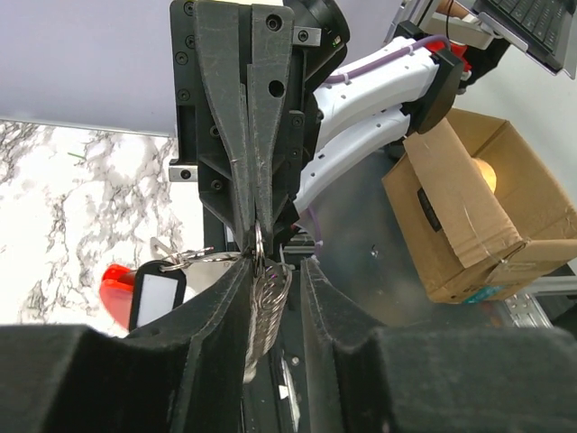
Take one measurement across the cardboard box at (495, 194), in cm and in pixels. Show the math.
Real size: about 26.6 cm
Edges: (408, 246), (543, 166)
Size in the image = sqrt((543 - 408)^2 + (246 - 166)^2) = 157 px
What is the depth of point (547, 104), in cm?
183.7
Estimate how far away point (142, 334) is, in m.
0.07
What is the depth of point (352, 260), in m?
0.61
